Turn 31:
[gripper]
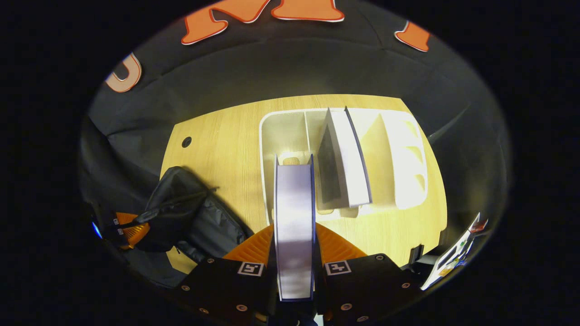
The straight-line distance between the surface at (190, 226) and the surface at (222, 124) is 0.420 m.
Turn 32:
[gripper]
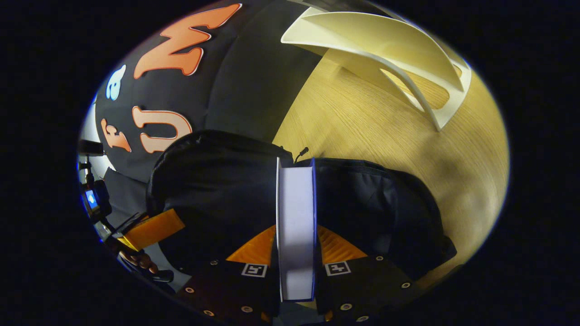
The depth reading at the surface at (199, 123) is 0.479 m.
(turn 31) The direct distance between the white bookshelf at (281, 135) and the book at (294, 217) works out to 0.256 m.
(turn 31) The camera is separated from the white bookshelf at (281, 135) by 0.334 m.
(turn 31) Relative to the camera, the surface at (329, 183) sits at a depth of 0.259 m.
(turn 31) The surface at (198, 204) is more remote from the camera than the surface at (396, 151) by 0.089 m.
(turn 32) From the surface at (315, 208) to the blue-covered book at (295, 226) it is 0.023 m.
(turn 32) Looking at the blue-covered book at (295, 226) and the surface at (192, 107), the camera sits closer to the blue-covered book at (295, 226).
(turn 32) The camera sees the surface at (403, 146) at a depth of 0.148 m.
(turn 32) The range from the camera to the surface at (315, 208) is 0.113 m.
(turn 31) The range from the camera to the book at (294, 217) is 0.115 m.
